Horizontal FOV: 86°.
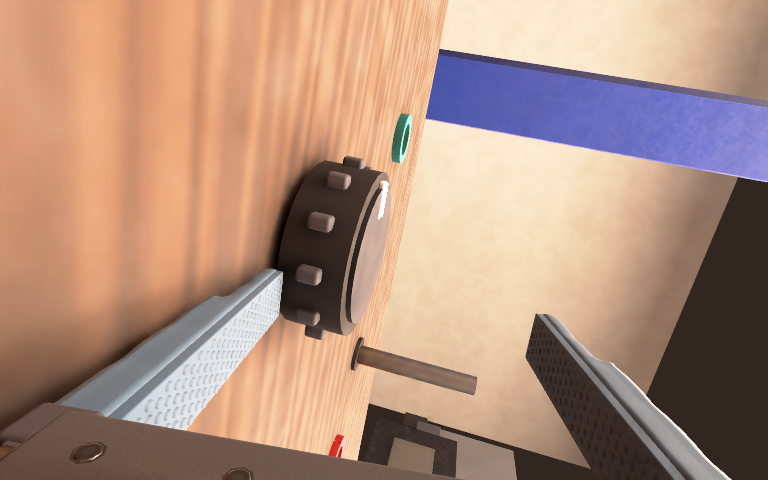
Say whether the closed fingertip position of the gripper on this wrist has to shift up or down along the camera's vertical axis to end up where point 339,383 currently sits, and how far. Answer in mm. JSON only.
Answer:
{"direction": "down", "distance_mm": 133}

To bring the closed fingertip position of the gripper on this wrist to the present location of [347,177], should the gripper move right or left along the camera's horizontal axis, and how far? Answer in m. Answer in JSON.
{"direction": "left", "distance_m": 0.029}

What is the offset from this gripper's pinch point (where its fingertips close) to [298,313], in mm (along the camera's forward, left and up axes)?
(8, 55, -1)

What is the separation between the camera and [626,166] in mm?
6684

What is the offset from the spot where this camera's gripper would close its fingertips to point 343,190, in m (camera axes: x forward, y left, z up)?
(0.007, 0.031, 0.062)

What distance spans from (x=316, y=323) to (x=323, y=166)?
85 millimetres

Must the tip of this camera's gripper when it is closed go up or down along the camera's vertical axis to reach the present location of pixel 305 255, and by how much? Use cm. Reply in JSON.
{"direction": "up", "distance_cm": 2.9}

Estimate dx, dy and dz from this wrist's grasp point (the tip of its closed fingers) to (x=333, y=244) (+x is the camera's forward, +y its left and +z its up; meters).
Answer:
(-0.004, 0.035, 0.035)

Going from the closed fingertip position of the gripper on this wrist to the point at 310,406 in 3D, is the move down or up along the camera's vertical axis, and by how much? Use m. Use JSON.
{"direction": "down", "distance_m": 0.113}

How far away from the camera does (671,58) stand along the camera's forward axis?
6.21 meters

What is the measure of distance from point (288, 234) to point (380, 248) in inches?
3.18

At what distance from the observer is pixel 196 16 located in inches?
4.73

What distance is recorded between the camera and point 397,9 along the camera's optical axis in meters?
0.35

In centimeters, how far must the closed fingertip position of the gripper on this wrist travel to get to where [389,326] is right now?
822.5

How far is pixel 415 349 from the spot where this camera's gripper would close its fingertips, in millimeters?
8361

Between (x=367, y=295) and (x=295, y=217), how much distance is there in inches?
3.19

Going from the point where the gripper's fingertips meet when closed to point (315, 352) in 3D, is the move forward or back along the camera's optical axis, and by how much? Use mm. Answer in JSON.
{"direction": "forward", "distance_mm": 139}

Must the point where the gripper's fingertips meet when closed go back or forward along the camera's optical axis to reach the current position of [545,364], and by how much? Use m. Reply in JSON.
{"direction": "back", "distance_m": 0.025}

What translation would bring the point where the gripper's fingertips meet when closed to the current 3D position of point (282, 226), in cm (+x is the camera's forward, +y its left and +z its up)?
(1.2, 6.4, 4.4)

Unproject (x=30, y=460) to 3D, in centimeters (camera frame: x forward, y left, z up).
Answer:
(6.2, 5.3, -3.3)
